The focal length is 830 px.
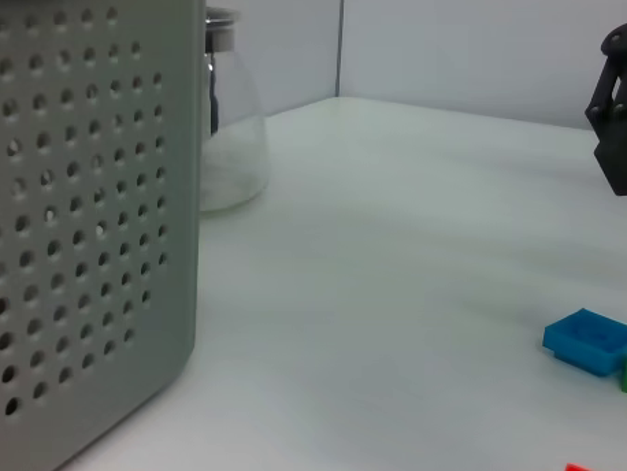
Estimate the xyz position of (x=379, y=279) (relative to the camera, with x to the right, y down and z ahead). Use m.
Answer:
(0.034, 0.023, 0.431)

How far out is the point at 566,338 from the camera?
35.0 centimetres

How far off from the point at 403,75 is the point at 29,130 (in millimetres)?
687

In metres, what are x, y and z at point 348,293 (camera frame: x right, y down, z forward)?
(0.017, 0.029, 0.413)

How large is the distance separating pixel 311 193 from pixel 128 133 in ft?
1.036

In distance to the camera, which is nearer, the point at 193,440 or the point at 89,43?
the point at 89,43

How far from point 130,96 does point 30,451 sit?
109 millimetres

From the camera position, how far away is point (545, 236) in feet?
1.662

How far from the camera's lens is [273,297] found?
405 millimetres

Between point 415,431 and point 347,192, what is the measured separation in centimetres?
29.3

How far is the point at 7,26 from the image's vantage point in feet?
0.683

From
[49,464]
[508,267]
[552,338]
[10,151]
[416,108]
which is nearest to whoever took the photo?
[10,151]

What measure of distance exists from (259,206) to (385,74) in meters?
0.391

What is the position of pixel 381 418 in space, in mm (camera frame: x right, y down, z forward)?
(25, 68, 307)

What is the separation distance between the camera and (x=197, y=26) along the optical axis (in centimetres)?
28.0

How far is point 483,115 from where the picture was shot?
83.6 centimetres

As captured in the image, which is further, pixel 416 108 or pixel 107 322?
pixel 416 108

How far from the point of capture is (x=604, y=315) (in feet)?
1.321

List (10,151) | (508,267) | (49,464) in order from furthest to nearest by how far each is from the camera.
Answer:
(508,267)
(49,464)
(10,151)

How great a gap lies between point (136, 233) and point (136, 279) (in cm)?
1.6

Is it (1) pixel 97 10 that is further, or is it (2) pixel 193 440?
(2) pixel 193 440

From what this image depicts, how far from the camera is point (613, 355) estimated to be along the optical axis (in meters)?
0.338

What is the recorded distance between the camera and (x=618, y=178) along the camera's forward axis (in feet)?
0.978
